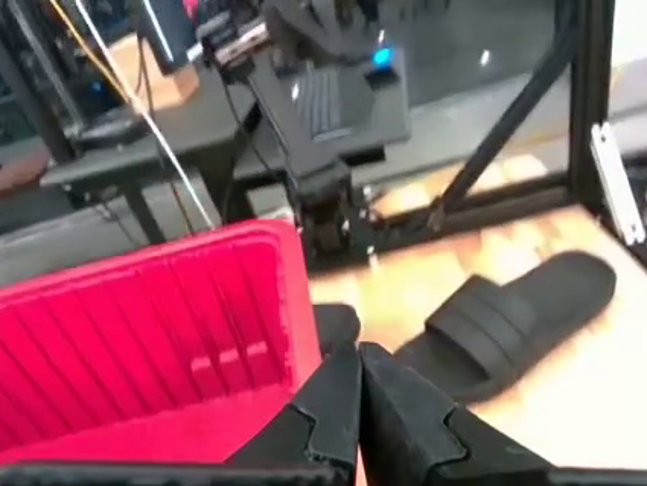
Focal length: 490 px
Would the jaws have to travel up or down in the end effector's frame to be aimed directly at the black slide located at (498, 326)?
down
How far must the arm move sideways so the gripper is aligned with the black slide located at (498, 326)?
right 6.8 inches
